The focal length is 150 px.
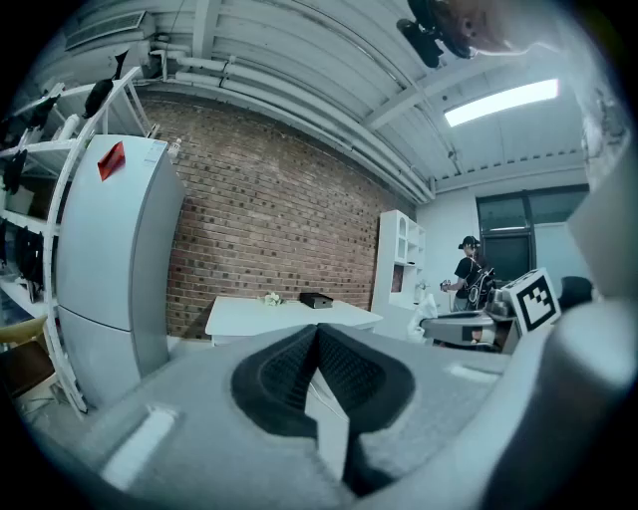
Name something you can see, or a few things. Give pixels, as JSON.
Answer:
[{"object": "person", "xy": [471, 275]}]

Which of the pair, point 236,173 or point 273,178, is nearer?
point 236,173

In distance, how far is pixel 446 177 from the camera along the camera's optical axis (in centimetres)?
211.5

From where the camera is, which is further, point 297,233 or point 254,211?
point 297,233

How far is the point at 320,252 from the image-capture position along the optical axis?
1.528 meters

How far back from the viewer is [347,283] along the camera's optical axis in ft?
5.631

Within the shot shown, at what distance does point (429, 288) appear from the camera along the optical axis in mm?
2187

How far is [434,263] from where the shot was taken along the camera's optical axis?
2.211 metres

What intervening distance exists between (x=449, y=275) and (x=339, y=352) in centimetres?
284.2

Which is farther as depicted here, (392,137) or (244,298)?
(392,137)

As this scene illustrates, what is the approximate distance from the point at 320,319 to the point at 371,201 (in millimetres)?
1671

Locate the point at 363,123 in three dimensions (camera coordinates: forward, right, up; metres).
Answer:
(1.434, 0.531, 1.558)

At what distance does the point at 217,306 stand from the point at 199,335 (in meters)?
0.461

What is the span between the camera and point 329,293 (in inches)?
62.39

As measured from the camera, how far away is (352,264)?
1.757 m

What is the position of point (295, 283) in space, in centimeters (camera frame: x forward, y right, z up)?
(138.6, -22.0, -28.9)

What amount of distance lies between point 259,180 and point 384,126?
1.678 meters

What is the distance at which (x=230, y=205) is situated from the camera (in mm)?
1092
